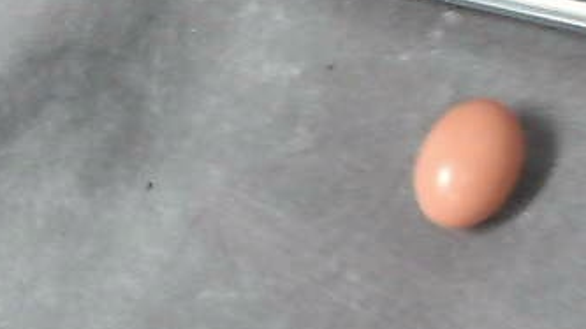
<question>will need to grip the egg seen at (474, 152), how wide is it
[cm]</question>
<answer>4.3 centimeters</answer>
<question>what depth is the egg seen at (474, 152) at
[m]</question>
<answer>0.329 meters</answer>
